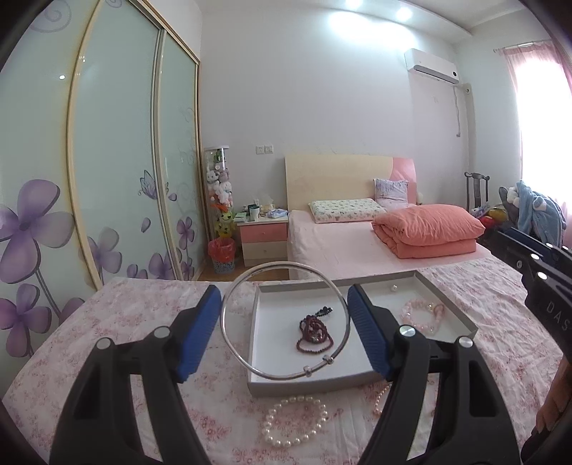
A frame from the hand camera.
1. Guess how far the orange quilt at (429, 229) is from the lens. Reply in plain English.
The depth is 1.067 m.
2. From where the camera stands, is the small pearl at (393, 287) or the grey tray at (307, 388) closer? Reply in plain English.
The grey tray is closer.
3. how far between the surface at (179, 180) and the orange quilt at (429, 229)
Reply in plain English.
Best guess: 1.856 m.
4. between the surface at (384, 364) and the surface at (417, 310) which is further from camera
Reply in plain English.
Looks like the surface at (417, 310).
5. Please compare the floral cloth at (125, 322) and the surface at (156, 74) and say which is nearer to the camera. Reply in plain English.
The floral cloth at (125, 322) sits closer.
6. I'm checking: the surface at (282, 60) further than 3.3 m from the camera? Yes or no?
No
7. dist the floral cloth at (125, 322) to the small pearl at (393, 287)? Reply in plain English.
Looks like 0.522 m.
